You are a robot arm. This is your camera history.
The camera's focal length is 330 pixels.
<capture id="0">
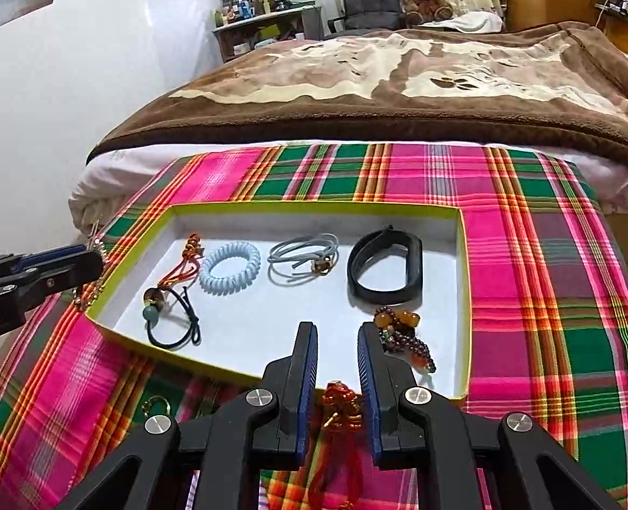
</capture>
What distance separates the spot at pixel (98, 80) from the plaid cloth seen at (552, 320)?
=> Approximately 186.8 centimetres.
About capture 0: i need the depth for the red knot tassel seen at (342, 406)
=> Approximately 14.3 centimetres.
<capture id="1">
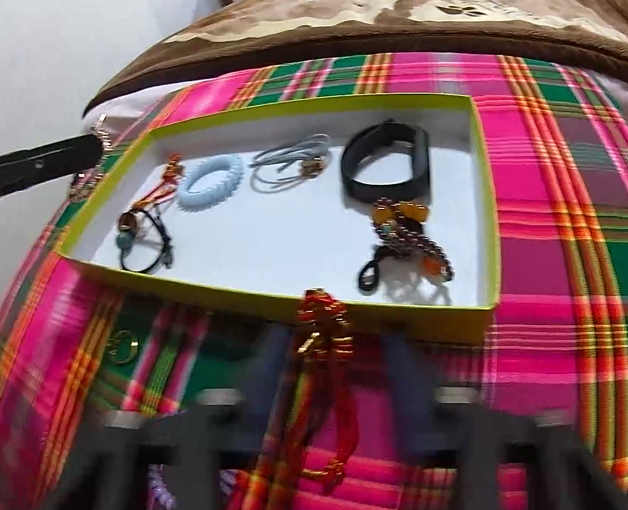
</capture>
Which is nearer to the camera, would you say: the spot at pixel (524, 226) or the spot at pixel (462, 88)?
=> The spot at pixel (524, 226).
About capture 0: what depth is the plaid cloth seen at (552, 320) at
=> Approximately 17.9 centimetres.
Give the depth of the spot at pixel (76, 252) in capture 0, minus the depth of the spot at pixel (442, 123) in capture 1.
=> -3.0 centimetres.
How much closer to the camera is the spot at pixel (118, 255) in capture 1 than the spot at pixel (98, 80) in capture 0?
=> 100.7 centimetres.
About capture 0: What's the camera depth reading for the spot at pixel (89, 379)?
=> Approximately 21.6 centimetres.
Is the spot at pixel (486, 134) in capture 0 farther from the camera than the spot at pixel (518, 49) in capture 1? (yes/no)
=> Yes.
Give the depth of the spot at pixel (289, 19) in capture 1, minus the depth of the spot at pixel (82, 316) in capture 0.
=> 44.6 centimetres.
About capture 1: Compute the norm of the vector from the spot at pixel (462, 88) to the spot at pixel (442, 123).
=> Approximately 8.9 centimetres.
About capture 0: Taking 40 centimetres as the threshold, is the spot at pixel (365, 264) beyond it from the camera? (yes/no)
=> No.
